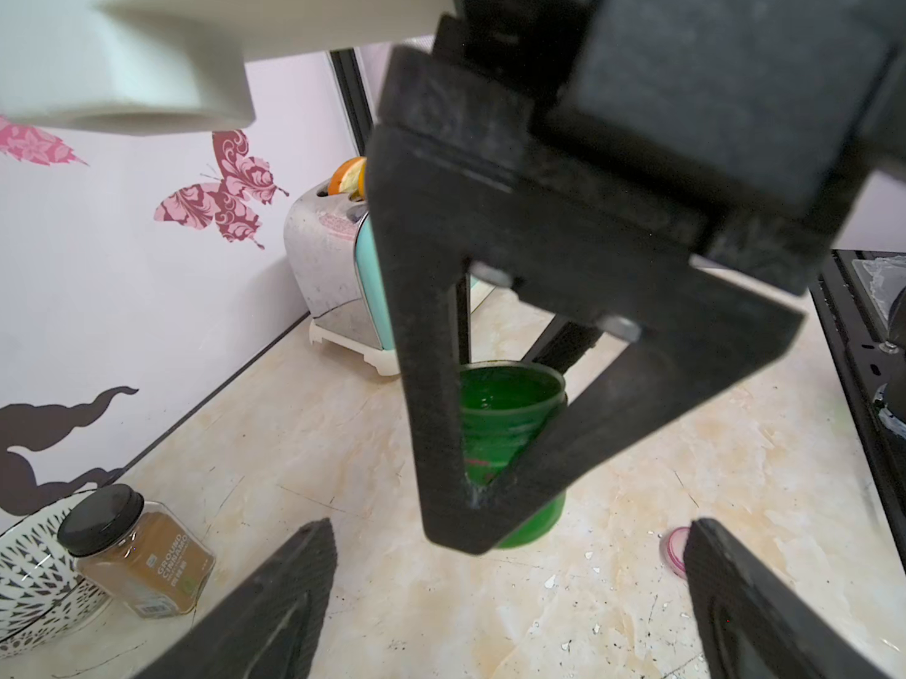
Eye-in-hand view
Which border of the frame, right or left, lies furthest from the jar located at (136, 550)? right
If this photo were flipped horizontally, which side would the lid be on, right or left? right
